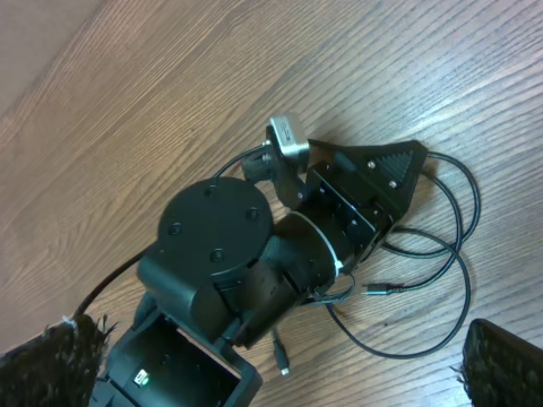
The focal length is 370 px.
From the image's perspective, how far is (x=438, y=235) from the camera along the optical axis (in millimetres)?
343

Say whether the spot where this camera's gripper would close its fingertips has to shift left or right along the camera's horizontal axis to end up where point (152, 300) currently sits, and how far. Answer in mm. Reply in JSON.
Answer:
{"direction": "left", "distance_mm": 80}

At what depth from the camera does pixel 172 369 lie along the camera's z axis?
0.693ft

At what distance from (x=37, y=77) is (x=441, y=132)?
2.076ft

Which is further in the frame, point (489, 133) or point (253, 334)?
point (489, 133)

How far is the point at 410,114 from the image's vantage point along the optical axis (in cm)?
34.6

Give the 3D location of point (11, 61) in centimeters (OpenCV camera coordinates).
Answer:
(-39.8, -21.8, 57.6)

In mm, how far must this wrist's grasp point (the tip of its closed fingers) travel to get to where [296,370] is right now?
372

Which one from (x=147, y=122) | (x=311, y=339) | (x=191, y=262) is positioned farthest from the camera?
(x=147, y=122)

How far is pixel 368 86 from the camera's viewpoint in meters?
0.363

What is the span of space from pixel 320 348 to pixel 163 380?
0.244 metres

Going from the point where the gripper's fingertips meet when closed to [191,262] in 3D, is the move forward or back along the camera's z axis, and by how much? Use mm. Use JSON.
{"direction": "forward", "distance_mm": 76}

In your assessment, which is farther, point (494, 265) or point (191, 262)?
point (494, 265)

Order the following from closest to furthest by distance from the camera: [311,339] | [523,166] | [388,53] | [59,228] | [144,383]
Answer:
[144,383]
[523,166]
[388,53]
[311,339]
[59,228]

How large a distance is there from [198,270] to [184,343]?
81 mm

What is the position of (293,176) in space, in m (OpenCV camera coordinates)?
(0.018, -0.021, 0.296)

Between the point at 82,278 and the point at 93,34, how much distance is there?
37.9cm

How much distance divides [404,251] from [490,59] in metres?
0.190

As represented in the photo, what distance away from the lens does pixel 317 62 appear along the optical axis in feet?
1.270

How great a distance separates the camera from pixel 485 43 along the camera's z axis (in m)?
0.311

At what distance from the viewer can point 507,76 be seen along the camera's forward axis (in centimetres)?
30.5

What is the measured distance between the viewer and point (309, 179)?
0.266 m

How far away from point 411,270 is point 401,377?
11.3 centimetres

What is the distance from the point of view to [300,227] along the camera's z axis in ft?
0.833

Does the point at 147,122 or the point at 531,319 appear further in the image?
the point at 147,122

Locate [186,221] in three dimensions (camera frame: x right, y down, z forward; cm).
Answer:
(-4.2, 0.9, 18.3)

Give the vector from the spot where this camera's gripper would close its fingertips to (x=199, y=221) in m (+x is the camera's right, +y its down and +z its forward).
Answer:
(-0.039, -0.026, 0.088)
